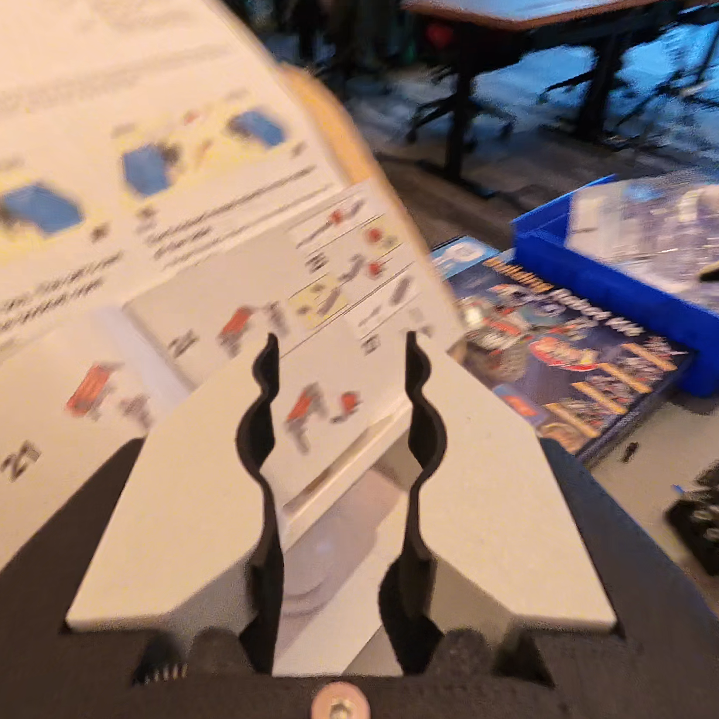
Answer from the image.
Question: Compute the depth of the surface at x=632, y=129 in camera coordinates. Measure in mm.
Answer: 3100 millimeters

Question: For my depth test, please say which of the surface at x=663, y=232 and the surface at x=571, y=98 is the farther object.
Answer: The surface at x=571, y=98

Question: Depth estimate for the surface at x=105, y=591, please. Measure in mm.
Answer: 62 millimeters

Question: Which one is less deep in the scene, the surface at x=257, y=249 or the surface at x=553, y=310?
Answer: The surface at x=257, y=249

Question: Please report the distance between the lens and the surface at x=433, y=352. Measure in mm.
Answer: 122 millimeters

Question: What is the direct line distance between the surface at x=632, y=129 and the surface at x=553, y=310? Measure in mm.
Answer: 3257 millimeters

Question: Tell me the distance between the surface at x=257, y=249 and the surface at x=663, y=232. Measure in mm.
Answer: 496 millimeters

